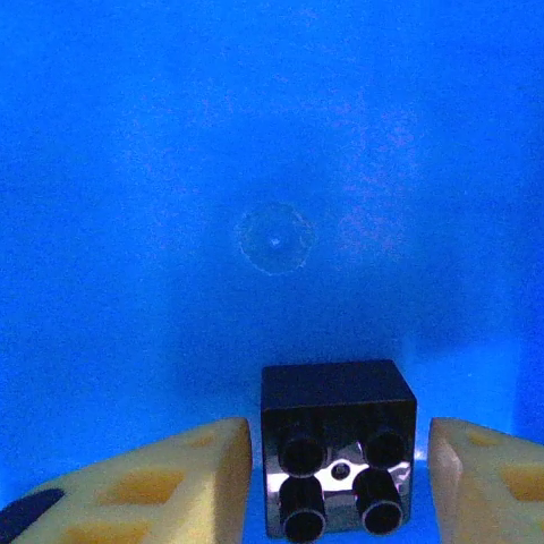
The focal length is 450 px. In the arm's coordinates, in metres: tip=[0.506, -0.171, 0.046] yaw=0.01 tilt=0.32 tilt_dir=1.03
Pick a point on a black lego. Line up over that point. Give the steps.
Black lego: at (339, 453)
Spot straight below the gripper: (339, 441)
Error right in the image ≈ -0.001 m
Error up in the image ≈ -0.001 m
Image right, in the arm's axes = (cos(yaw), sin(yaw)) = (cos(0.01), sin(0.01)) = (1.000, 0.010)
Image up, in the arm's axes = (-sin(yaw), cos(yaw)) = (-0.010, 1.000)
Move = error right * image right + error up * image up = -0.001 * (1.000, 0.010) + (-0.001) * (-0.010, 1.000) = (-0.001, -0.001) m
Target = tip + move = (0.506, -0.171) + (-0.001, -0.001) = (0.505, -0.172) m
Distance to move = sqrt((-0.001)^2 + (-0.001)^2) = 0.001 m
Lined up already (within 0.02 m)? 0.001 < 0.02, so yes
